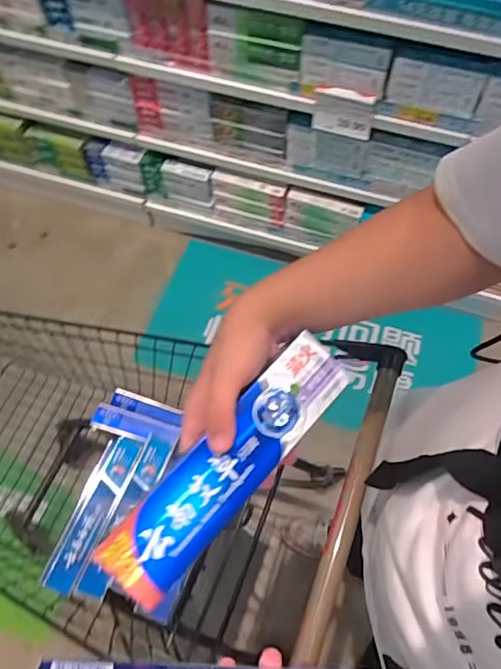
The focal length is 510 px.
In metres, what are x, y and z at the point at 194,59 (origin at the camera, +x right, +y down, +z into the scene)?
(-0.134, -0.660, 1.240)

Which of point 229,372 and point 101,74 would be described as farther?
point 101,74

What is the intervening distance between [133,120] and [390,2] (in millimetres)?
786

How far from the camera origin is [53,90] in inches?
58.81

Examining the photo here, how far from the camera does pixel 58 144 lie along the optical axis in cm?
165.4

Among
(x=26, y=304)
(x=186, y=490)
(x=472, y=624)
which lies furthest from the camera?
(x=26, y=304)

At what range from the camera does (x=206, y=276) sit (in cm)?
183.8

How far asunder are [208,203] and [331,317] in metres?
1.280

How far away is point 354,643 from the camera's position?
119.9 centimetres

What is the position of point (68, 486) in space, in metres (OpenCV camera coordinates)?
(-0.477, 0.400, 1.369)

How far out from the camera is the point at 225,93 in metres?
1.300

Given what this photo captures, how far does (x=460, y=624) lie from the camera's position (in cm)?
32.3

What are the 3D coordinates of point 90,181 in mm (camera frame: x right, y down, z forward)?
(-531, -507, 1723)

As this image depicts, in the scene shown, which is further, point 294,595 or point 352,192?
point 352,192

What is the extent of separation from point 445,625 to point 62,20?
147.5 cm

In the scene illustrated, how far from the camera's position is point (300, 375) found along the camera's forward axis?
40.6 cm

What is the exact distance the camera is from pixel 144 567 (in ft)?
1.163

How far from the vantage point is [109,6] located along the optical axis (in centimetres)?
120.3

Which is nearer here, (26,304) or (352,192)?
(352,192)

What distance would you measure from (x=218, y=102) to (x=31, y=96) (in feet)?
2.004

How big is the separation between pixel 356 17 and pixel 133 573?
1095mm

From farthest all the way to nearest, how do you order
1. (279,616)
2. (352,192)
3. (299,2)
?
(352,192), (279,616), (299,2)

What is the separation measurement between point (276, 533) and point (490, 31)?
122.1cm
